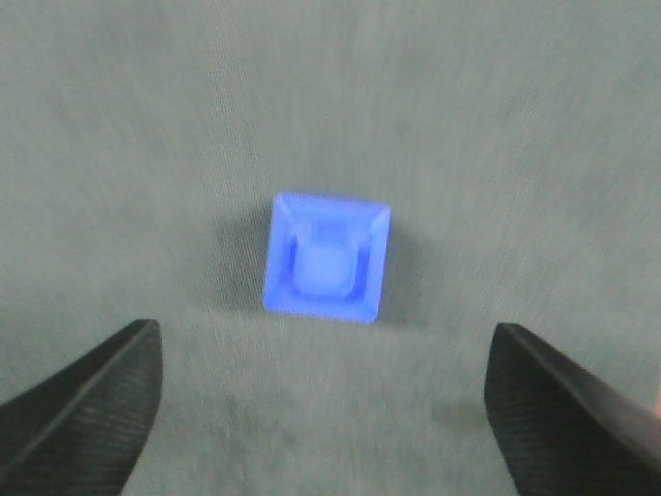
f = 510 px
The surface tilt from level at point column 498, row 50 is 0°.
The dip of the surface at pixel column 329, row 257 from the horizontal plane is 7°.
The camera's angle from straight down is 6°.
